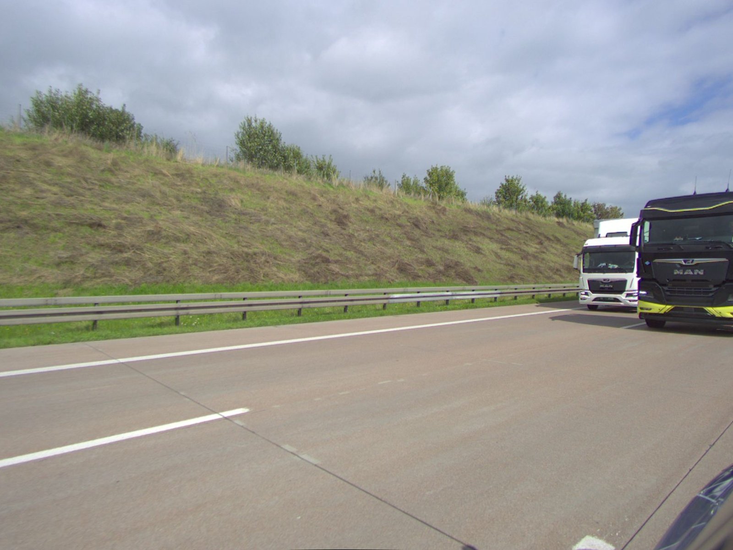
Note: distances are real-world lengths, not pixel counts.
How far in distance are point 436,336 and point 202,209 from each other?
15128 mm

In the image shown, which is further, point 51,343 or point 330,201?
point 330,201

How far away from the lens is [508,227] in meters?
44.8

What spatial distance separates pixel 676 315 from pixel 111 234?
60.5ft

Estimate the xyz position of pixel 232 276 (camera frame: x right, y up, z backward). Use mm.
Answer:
(-5322, -64, -17845)

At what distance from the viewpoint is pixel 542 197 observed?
6575cm

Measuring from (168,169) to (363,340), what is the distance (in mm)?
18710

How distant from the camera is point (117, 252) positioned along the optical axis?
1604cm

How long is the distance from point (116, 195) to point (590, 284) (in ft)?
67.6

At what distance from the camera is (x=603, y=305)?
867 inches

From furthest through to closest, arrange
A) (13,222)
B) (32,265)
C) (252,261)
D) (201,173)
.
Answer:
(201,173)
(252,261)
(13,222)
(32,265)

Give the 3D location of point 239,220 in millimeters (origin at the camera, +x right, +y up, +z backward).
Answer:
(-6331, 2622, -22396)

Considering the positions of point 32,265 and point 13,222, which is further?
point 13,222

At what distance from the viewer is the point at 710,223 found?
13.5 m

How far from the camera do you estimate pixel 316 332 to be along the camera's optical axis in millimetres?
11301

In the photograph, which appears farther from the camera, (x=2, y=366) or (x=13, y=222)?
(x=13, y=222)

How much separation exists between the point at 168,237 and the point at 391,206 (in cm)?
1957

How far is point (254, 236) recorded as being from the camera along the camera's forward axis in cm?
2152

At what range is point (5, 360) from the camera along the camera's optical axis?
7.46 meters

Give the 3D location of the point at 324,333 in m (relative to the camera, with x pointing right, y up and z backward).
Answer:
(-1.03, -1.39, -11.14)

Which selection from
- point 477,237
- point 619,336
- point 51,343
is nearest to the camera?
point 51,343

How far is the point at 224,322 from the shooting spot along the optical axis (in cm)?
1241

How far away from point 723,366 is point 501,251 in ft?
99.8
